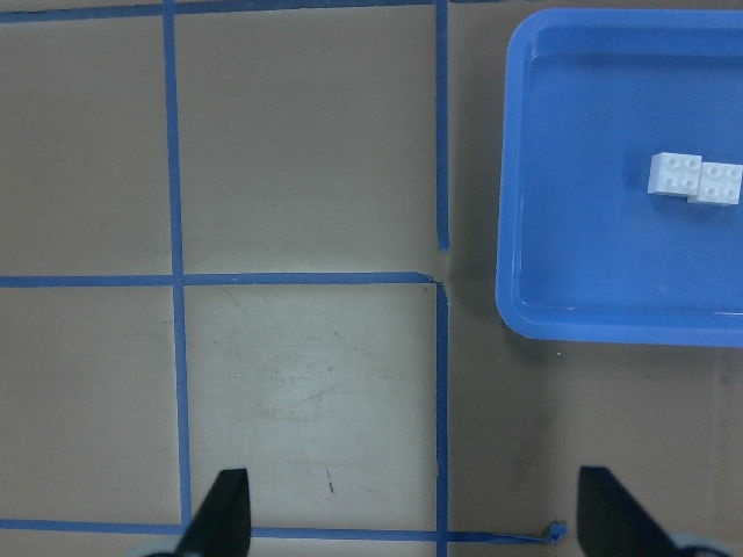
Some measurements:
The left-right offset of the blue tray located at (610, 261) with respect to the end effector is 19.0 cm to the right.
The left/right gap between the gripper fingers and the block located at (675, 171) measures 23.1 cm to the right.
The blue tray located at (610, 261) lies ahead of the gripper tips, along the gripper axis, by 31.6 cm.
The gripper's remaining advance to be level with the block located at (675, 171) is 29.5 cm.
